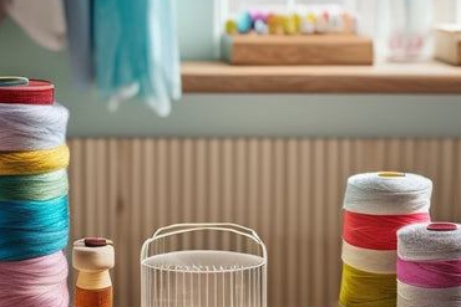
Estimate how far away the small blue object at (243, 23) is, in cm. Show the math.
Edges: (244, 11), (244, 33)
Real size ≈ 5.4 cm
Apparent size = 33 - 11 = 22 px
Focal length ≈ 1250 px
Depth = focal length * real size / apparent size = 1250 * 5.4 / 22 = 306.8 cm
